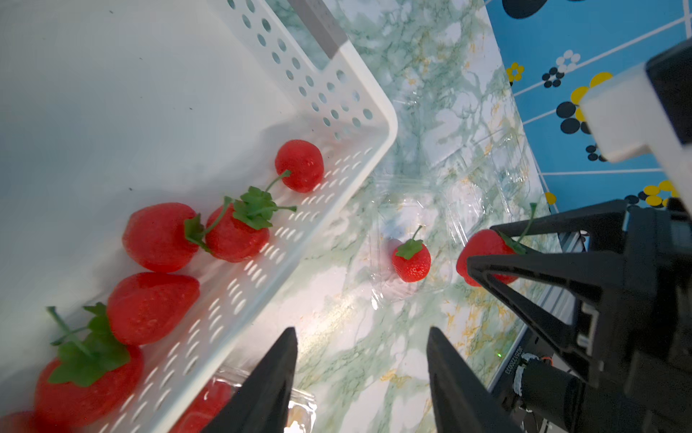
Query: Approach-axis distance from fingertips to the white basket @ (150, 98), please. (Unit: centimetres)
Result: 11.9cm
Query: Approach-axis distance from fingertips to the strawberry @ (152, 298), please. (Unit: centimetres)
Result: 3.9cm
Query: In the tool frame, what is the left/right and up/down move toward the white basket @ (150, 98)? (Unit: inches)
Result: left by 5.6in, up by 2.9in
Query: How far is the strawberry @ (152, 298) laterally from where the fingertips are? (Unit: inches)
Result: left by 4.6in
